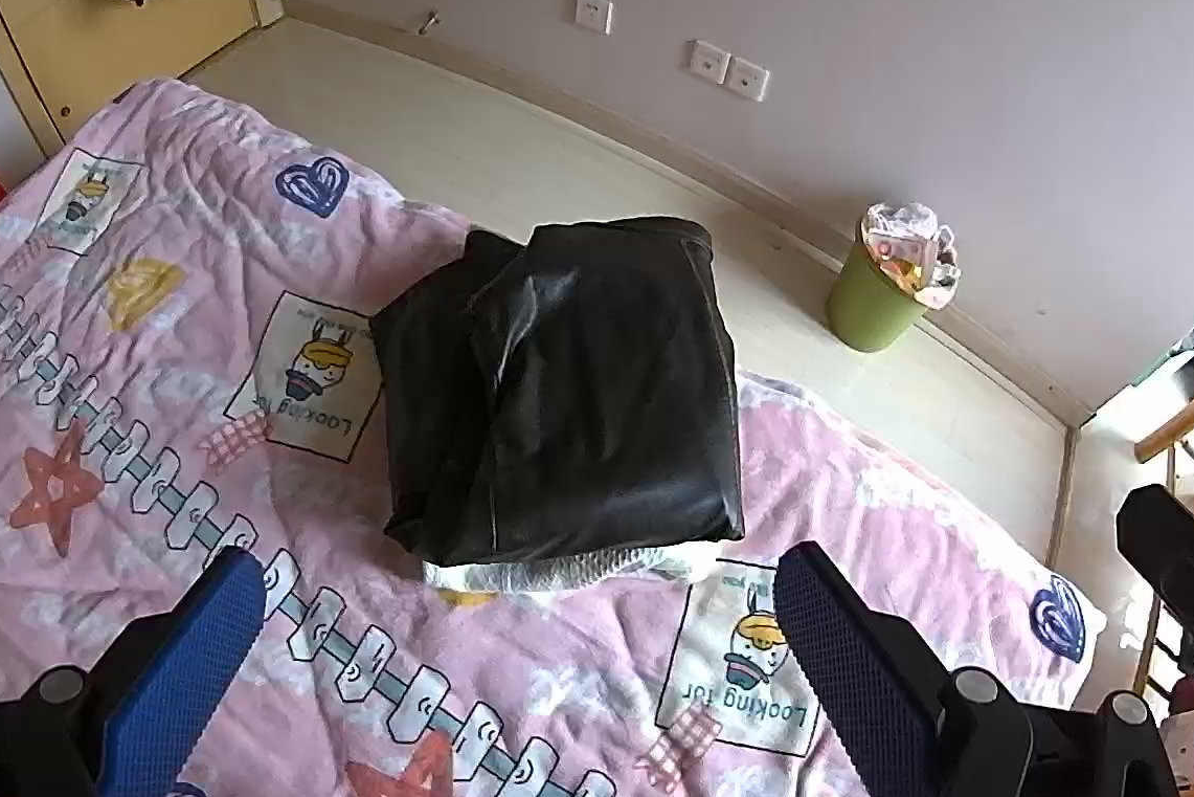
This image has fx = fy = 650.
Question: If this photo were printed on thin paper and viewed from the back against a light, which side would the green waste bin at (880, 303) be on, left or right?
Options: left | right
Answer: left

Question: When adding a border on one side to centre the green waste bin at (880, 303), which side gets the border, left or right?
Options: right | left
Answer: right

